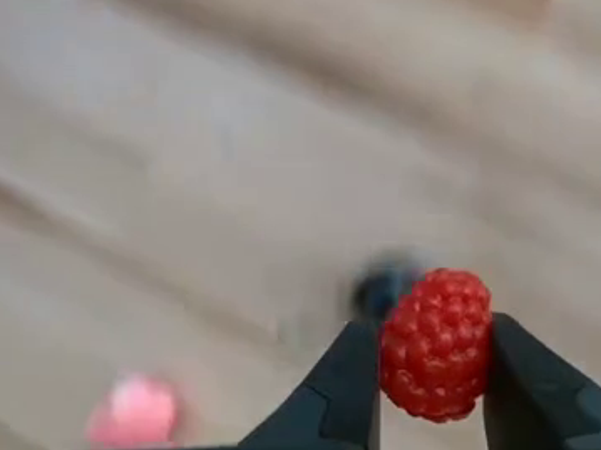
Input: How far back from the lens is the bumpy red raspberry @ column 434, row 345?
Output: 94 mm
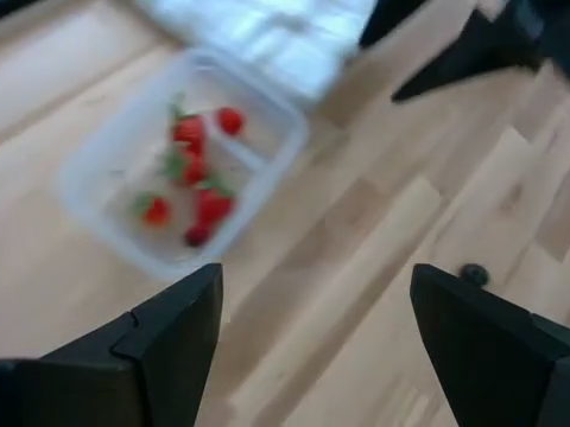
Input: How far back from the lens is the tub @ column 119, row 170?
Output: 320 mm
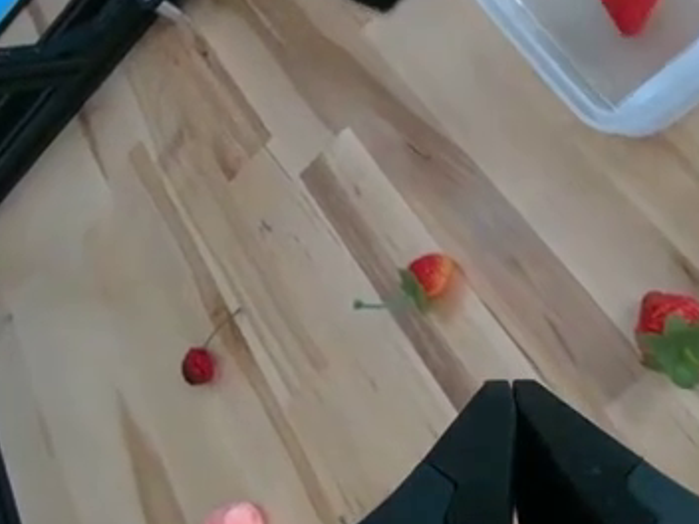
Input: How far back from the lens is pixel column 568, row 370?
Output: 290 mm
